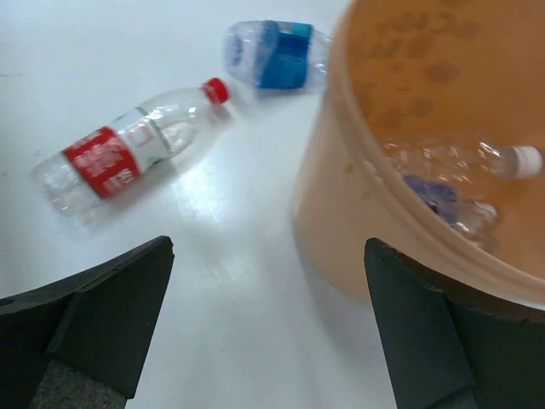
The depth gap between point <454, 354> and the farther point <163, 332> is 26.3 cm.
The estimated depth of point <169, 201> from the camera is 38.2 cm.
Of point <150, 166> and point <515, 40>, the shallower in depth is point <515, 40>.
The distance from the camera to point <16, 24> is 44.1 cm.
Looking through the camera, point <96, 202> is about 36.4 cm away.
